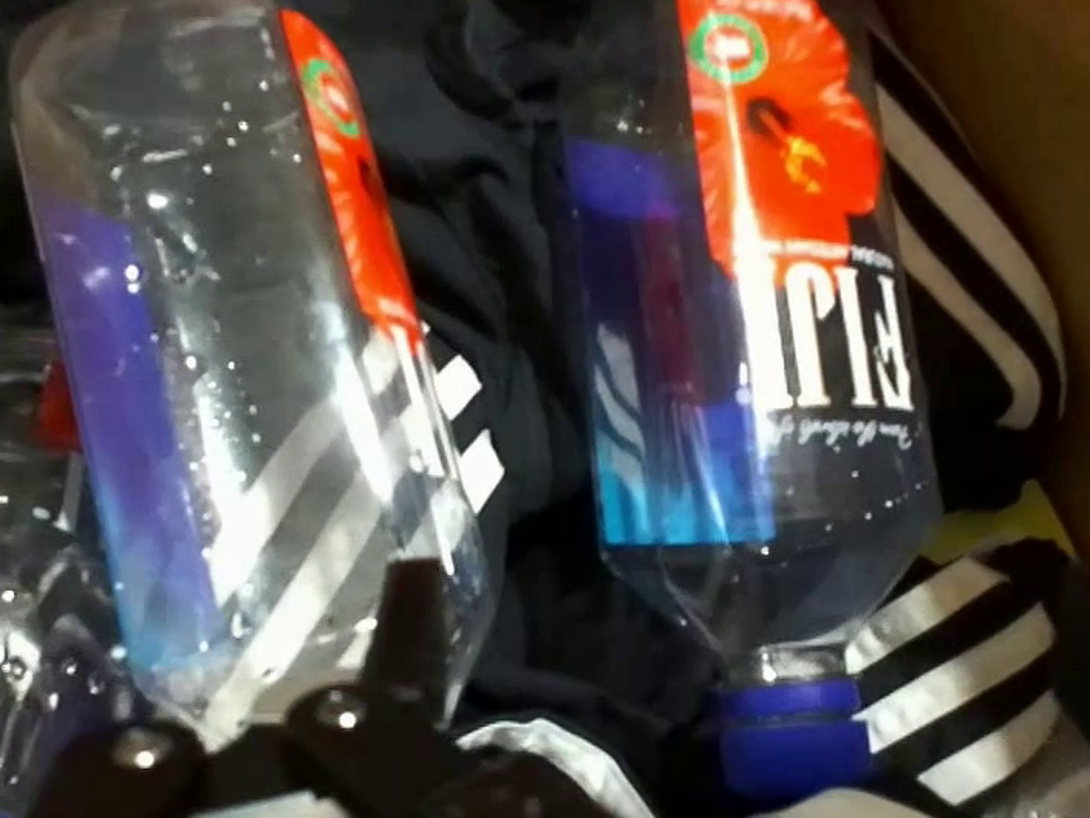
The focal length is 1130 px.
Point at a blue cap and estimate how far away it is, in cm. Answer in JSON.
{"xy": [790, 730], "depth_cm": 23.2}
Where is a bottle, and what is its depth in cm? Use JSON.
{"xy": [756, 387], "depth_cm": 22.0}
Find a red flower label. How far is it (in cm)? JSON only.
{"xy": [790, 166], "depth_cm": 23.1}
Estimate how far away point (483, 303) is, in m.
0.285
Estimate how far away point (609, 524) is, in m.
0.256
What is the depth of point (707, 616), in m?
0.239
